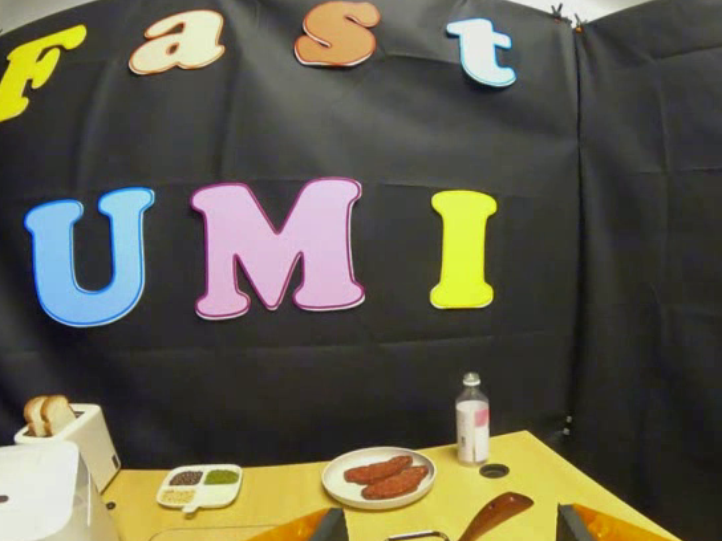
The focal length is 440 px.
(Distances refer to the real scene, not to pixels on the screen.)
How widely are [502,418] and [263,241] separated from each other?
0.739 metres

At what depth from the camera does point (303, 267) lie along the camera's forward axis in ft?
2.904

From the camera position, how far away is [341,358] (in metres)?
0.895

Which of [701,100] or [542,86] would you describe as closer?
[701,100]

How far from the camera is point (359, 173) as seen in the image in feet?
3.031

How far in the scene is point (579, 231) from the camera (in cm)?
106.0

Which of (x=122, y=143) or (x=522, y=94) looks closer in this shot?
(x=122, y=143)

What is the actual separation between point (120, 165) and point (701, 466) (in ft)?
4.750

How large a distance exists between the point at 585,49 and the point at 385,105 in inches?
28.75

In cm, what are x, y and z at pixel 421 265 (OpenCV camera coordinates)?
(13.4, -1.2, 95.1)

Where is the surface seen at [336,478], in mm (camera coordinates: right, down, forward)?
(-59, 403, 665)

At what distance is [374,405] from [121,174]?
0.810 metres

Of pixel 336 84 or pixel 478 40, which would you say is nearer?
pixel 336 84

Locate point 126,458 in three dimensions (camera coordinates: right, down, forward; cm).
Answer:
(-55.9, 43.8, 76.9)

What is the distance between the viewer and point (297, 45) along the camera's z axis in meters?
0.881

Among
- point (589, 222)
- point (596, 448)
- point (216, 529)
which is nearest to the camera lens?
point (216, 529)

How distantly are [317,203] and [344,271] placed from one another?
17.2cm

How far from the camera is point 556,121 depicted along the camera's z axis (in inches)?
42.97

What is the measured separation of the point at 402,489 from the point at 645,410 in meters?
0.619

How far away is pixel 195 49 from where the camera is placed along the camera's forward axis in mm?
817

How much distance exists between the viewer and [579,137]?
1.101 metres

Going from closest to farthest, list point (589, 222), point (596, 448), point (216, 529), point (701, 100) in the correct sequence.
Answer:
point (216, 529), point (701, 100), point (596, 448), point (589, 222)

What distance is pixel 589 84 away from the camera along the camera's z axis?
1.041 m
